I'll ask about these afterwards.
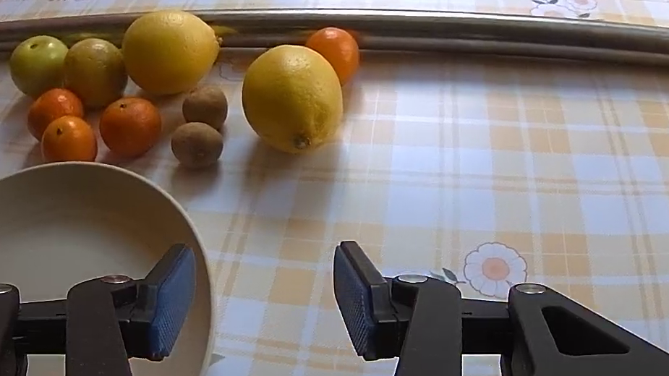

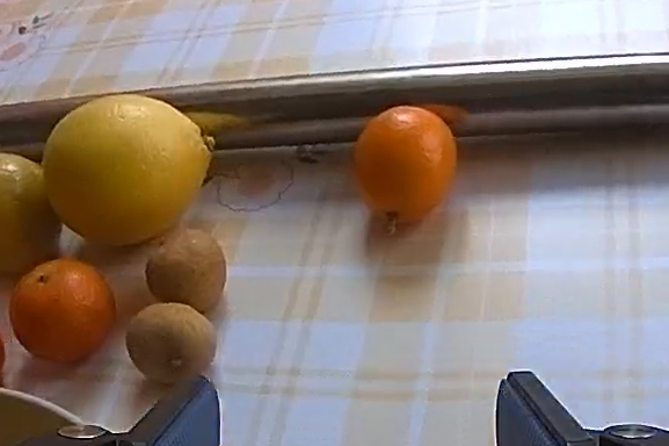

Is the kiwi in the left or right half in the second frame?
left
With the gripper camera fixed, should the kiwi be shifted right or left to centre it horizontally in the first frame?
right
